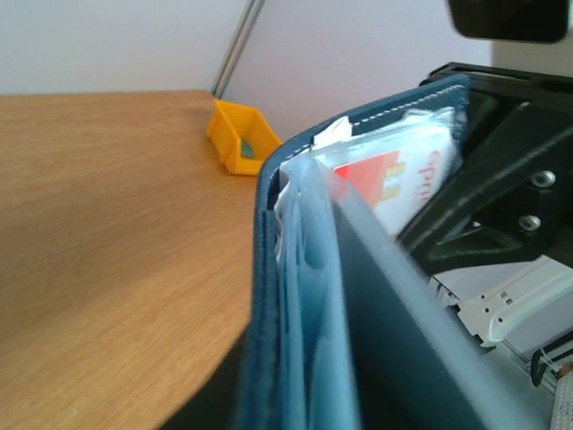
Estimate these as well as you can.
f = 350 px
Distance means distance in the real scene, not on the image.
- I'm wondering how far point column 164, row 97 is from point column 72, row 284.
- approximately 0.539 meters
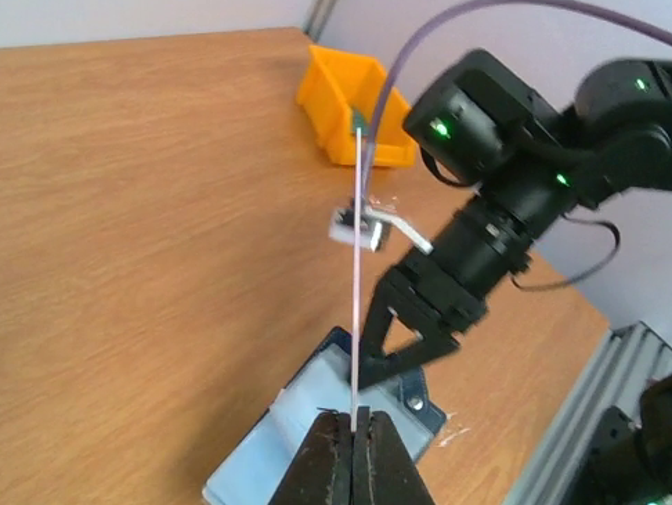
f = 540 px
- I'm wondering how far point column 152, row 418 is from point column 403, row 152.
- approximately 0.478 meters
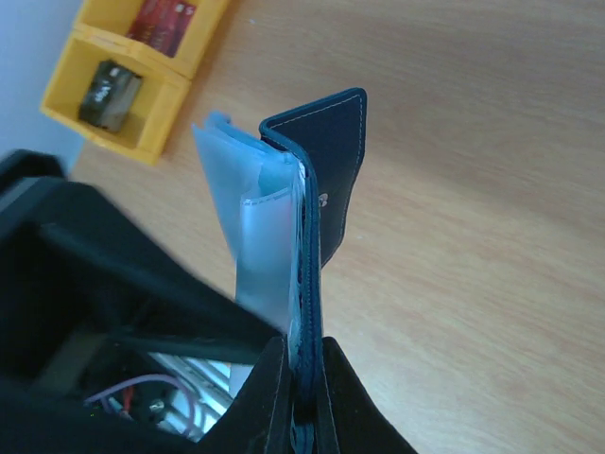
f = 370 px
- I'm wondering how far point column 486, row 267 is from point column 127, row 18.
- approximately 0.578 meters
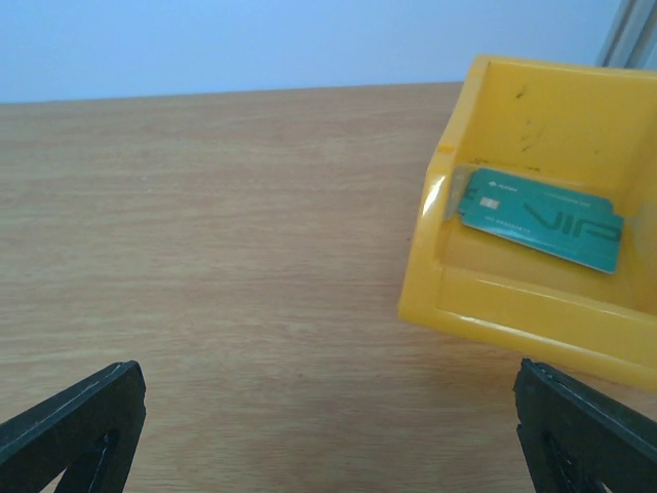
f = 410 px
- I'm wondering how far point column 393, row 285 is from point column 201, row 372.
- approximately 0.109 meters
